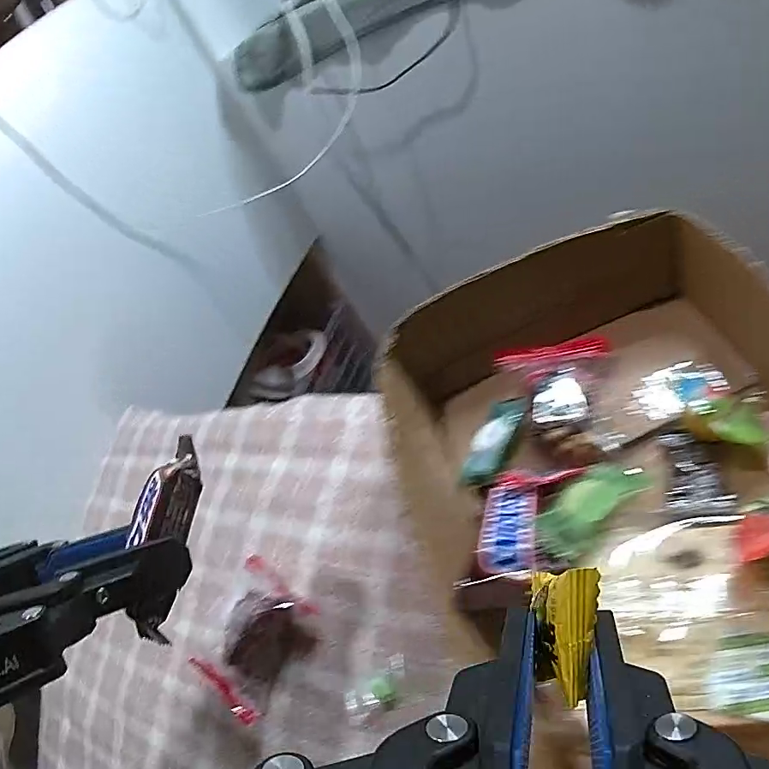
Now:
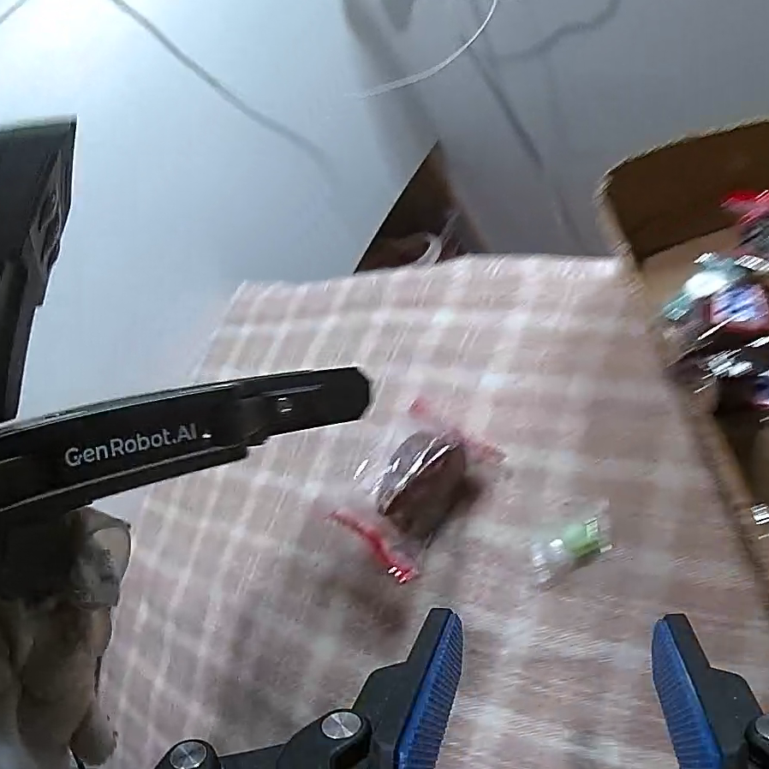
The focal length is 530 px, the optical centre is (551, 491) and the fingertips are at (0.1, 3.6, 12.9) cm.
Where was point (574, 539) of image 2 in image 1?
[379, 687]
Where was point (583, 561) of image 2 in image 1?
[389, 706]
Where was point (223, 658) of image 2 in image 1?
out of view
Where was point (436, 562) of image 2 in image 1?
[278, 701]
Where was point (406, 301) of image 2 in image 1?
[251, 446]
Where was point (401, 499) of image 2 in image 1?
[239, 652]
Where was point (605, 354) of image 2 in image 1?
[408, 506]
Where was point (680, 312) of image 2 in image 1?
[464, 472]
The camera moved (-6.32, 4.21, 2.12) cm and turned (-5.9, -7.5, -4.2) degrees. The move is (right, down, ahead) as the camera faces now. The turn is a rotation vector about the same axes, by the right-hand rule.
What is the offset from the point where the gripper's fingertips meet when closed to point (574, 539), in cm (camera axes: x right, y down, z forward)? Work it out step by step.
Same point in image 1: (379, 687)
Lens distortion: too large to triangulate
Depth by eye ≈ 22.2 cm
Right of the camera = (x - centre x) · depth / focal length = (574 - 551) · 22.2 / 530 = 1.0 cm
Down from the camera = (y - centre y) · depth / focal length = (539 - 491) · 22.2 / 530 = 2.0 cm
Offset = (right, down, depth) - fingertips = (1.0, 2.0, 22.2) - (0.1, 3.6, 12.9) = (0.9, -1.6, 9.3) cm
Is that point where the fingertips would close? no
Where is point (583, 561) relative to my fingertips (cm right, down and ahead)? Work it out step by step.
Same point in image 1: (389, 706)
Lens distortion: too large to triangulate
Depth by eye ≈ 21.8 cm
Right of the camera = (x - centre x) · depth / focal length = (583 - 551) · 21.8 / 530 = 1.3 cm
Down from the camera = (y - centre y) · depth / focal length = (561 - 491) · 21.8 / 530 = 2.9 cm
Offset = (right, down, depth) - fingertips = (1.3, 2.9, 21.8) - (0.1, 3.6, 12.9) = (1.2, -0.7, 8.9) cm
Is that point where the fingertips would close? no
